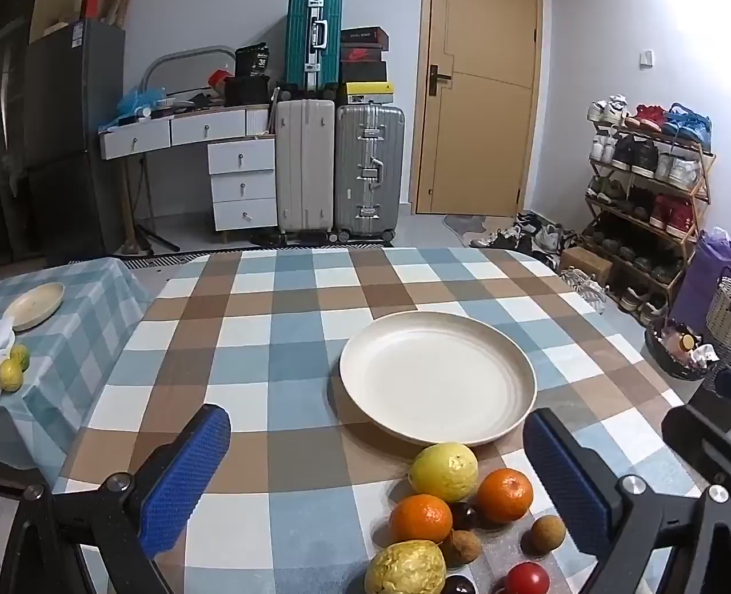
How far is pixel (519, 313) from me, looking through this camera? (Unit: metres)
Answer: 0.556 metres.
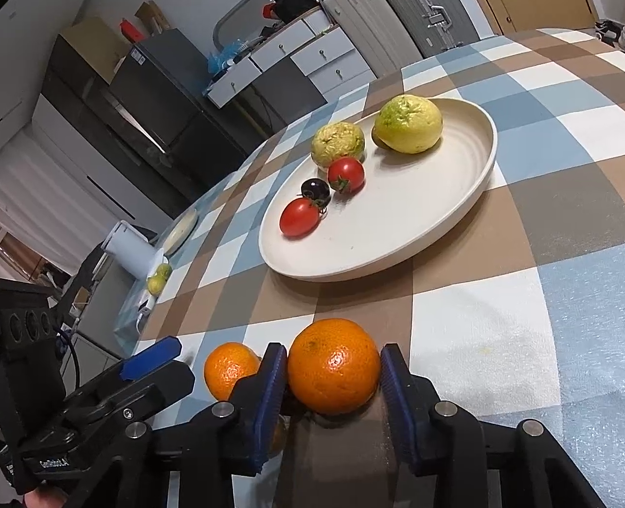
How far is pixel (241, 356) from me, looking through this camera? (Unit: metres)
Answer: 0.152 metres.
